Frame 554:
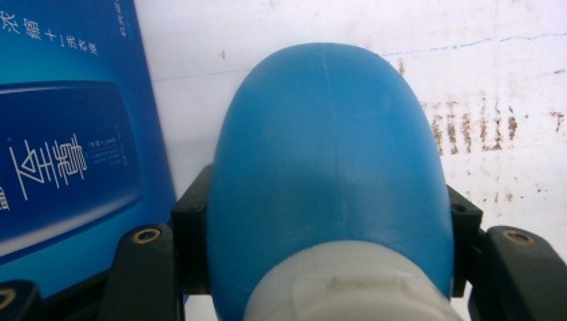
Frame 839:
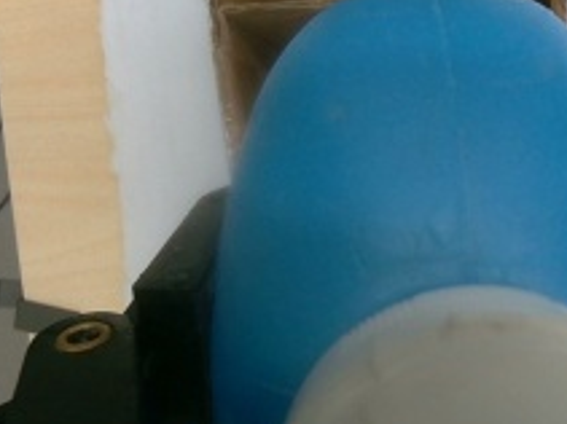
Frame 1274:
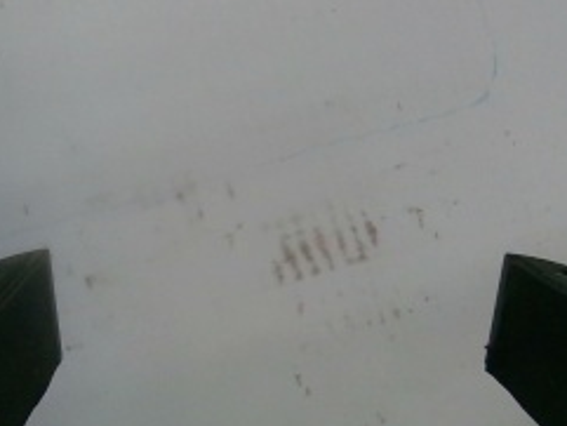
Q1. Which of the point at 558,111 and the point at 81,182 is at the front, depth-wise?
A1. point at 81,182

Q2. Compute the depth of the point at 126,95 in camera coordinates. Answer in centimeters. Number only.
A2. 31.4

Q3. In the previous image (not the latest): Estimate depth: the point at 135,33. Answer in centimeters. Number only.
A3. 35.9

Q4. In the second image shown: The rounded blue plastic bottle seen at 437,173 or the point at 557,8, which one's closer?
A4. rounded blue plastic bottle seen at 437,173

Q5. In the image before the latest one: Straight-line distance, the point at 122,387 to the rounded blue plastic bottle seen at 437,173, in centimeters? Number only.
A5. 4.3

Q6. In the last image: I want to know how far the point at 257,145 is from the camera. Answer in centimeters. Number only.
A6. 32.9

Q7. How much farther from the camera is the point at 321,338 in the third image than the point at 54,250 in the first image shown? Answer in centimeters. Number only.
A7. 21.9

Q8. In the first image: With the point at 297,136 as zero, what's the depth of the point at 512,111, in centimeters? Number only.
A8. 13.8

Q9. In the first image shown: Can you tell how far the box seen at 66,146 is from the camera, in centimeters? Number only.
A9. 11.9

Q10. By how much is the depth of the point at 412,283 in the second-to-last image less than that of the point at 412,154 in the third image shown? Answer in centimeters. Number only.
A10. 28.2

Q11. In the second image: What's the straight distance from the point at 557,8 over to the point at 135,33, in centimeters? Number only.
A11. 27.1

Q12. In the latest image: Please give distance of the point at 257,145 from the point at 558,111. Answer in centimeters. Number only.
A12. 20.8

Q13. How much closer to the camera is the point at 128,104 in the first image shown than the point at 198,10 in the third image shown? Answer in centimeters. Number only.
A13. 15.6

